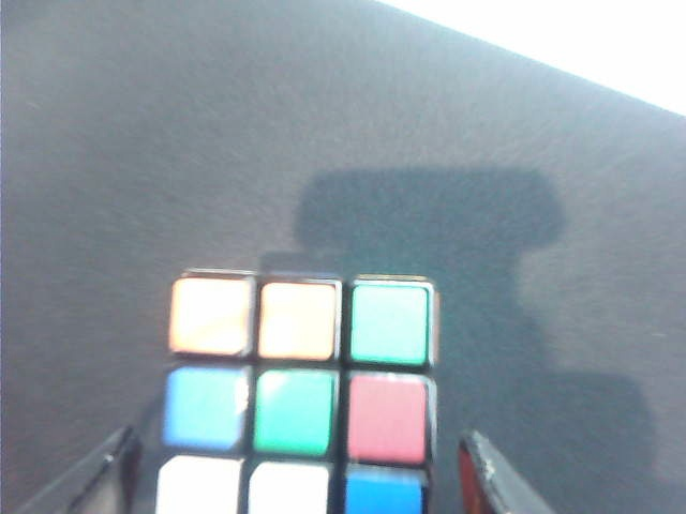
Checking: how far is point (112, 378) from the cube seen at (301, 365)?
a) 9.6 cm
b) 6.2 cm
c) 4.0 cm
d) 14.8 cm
a
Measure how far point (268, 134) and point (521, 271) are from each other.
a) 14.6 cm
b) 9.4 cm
b
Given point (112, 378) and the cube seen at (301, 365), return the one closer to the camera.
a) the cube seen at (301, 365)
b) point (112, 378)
a
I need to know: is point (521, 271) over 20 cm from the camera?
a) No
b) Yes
a
